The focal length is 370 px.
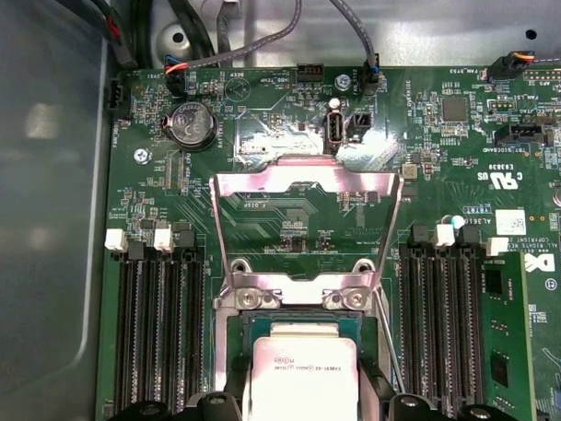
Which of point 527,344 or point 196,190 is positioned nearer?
point 527,344

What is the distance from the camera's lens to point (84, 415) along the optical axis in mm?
152

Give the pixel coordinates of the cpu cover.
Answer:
[331,179]

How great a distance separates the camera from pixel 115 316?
0.16 meters

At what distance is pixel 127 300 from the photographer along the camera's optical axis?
159 mm

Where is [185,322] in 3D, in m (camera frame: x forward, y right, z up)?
(0.158, -0.042, -0.049)

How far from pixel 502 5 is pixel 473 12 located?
0.01 metres

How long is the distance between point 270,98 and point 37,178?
0.10 meters

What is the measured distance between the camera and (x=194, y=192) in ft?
0.55

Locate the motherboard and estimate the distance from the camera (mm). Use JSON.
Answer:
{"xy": [446, 176], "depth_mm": 167}

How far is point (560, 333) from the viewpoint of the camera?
0.16m

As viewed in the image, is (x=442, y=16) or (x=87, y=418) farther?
(x=442, y=16)

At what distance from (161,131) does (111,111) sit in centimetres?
2.6

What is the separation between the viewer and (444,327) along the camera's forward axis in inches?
6.05

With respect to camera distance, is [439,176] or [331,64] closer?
[439,176]

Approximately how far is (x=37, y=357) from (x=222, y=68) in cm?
14.3

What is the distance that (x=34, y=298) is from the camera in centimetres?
12.5

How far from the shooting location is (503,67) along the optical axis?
164 mm

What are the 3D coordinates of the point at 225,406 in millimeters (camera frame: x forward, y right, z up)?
(96, -15, -53)
